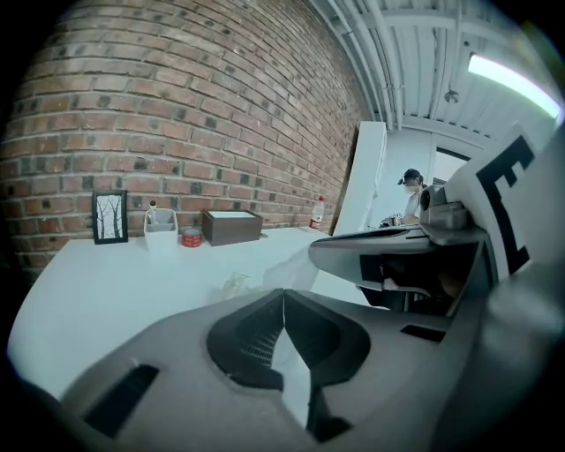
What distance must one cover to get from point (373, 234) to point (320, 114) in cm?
96.1

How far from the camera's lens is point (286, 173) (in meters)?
0.690

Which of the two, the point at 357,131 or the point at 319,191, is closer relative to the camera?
the point at 319,191

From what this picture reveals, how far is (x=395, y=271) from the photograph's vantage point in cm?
6.4

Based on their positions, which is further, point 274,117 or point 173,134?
point 274,117

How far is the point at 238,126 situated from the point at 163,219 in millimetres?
424

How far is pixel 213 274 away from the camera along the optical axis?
0.280 m

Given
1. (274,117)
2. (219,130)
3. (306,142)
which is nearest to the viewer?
(219,130)

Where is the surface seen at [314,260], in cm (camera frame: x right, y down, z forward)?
(3.2, 3.8, 13.2)

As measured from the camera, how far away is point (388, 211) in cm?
177.0

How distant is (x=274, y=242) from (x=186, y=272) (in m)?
0.350

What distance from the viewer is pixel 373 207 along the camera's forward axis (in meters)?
1.909

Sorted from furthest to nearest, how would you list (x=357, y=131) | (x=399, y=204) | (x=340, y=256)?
(x=399, y=204)
(x=357, y=131)
(x=340, y=256)

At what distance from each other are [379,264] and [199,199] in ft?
1.692

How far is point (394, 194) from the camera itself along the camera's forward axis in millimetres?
1714

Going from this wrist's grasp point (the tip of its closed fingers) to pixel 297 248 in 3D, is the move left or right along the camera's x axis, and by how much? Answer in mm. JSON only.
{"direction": "right", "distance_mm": 54}

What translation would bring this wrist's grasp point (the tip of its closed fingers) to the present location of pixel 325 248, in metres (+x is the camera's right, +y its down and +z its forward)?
(0.029, -0.032, 0.003)

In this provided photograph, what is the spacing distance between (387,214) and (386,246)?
233.4 cm

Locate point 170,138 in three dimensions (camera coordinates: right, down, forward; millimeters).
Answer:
(-339, -260, 289)

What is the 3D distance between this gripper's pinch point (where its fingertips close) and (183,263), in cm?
31.1

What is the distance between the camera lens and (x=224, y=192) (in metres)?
0.488

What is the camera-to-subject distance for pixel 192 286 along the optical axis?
228 mm

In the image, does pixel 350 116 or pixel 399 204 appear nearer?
pixel 350 116

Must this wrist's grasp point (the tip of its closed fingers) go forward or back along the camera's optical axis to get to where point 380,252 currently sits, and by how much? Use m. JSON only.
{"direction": "back", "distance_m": 0.039}

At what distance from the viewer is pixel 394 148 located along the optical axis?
1.656 metres

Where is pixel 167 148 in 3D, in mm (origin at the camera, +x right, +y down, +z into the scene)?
(-349, -228, 294)

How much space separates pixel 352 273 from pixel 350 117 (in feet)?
5.043
